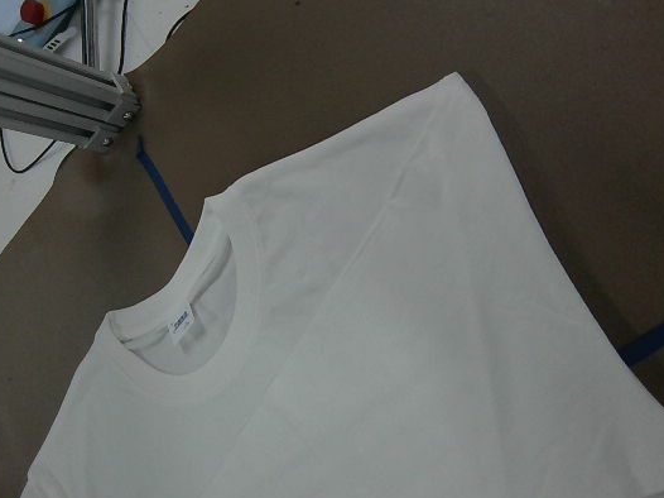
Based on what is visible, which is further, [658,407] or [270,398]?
[270,398]

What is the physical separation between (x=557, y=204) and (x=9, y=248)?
531 mm

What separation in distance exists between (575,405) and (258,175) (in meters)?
0.261

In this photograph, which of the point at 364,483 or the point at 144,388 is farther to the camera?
the point at 144,388

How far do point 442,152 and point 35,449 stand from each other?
47.9 cm

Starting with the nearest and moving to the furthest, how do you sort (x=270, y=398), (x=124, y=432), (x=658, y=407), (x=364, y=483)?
(x=658, y=407), (x=364, y=483), (x=270, y=398), (x=124, y=432)

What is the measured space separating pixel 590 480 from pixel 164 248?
34.9cm

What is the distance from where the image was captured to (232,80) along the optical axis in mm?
459

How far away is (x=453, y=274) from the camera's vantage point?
36.2cm

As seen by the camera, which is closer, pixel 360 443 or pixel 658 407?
pixel 658 407

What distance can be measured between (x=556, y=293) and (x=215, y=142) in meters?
0.279

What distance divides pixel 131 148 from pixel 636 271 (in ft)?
1.316

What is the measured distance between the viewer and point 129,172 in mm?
510

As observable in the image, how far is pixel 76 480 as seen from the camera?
20.80 inches

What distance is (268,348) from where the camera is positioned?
0.430m

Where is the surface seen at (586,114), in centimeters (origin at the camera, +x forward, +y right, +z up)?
(33.3, 14.3, 7.6)

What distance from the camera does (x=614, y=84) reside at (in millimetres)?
327

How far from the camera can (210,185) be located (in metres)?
0.466

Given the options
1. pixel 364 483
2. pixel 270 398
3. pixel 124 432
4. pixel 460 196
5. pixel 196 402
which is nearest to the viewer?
pixel 460 196

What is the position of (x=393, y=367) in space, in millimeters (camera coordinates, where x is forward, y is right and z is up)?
(380, 39, -76)

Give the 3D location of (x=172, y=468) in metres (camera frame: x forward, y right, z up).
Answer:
(0.471, -0.130, -0.178)

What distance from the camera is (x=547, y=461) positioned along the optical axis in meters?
0.330

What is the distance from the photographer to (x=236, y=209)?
0.447 metres
